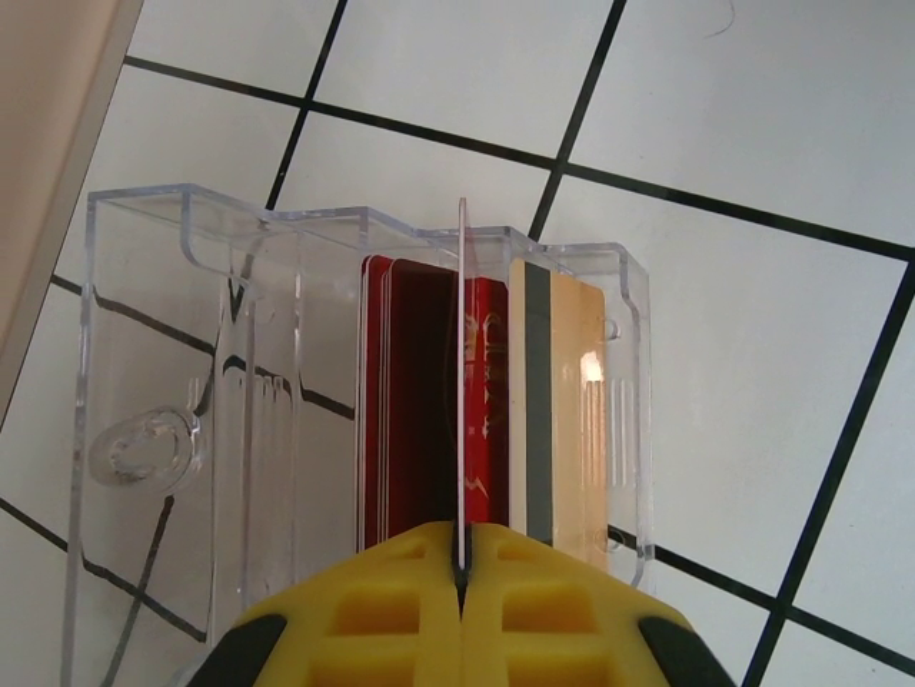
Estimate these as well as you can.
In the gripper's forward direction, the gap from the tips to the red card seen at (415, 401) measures 3.1 cm.
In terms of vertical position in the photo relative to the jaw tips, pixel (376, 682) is further down.
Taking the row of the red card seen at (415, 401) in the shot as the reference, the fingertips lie below it.
